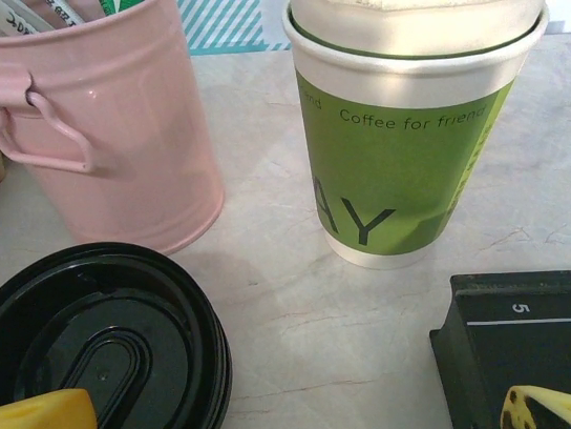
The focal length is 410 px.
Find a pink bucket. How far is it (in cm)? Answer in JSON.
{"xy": [91, 104], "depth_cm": 15.2}
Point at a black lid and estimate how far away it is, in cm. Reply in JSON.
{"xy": [108, 320], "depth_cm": 15.9}
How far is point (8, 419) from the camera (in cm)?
7.6
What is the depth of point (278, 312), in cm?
19.4
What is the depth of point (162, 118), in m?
0.174
